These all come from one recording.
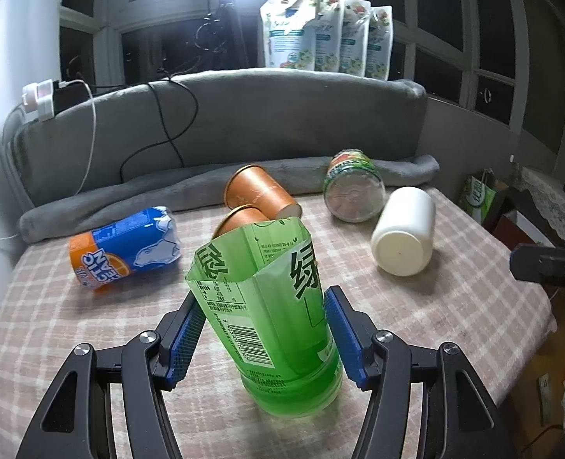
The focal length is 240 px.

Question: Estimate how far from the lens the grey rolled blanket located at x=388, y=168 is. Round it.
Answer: around 39 cm

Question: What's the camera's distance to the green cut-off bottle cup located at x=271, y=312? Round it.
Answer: around 8 cm

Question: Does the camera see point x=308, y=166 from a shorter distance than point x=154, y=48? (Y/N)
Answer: Y

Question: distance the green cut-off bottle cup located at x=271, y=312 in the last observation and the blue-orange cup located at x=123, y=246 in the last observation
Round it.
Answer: around 19 cm

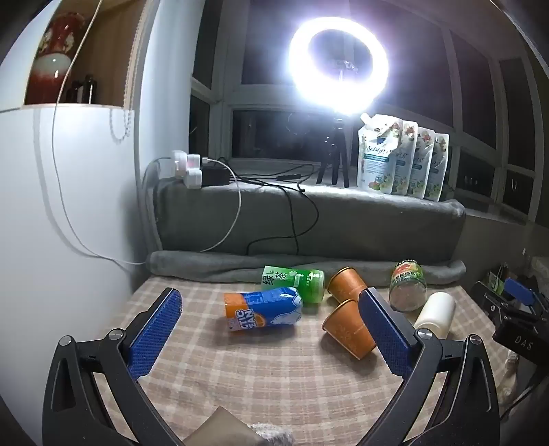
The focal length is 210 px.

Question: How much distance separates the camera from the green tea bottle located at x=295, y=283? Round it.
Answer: around 37 cm

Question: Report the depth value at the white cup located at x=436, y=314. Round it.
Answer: around 25 cm

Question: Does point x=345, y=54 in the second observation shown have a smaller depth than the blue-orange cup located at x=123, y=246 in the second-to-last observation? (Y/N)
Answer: N

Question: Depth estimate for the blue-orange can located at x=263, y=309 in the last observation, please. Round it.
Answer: around 30 cm

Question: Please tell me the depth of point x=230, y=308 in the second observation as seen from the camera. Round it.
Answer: around 29 cm

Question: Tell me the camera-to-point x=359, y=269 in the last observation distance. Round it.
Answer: around 43 cm

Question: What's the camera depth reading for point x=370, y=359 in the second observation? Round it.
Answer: around 26 cm

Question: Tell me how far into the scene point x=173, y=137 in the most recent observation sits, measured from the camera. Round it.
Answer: around 57 cm

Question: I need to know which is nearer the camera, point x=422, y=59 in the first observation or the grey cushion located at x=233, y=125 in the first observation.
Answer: the grey cushion located at x=233, y=125 in the first observation

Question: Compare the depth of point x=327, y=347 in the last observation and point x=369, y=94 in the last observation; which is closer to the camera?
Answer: point x=327, y=347 in the last observation

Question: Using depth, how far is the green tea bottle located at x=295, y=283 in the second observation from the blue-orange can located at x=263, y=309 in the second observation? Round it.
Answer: around 9 cm

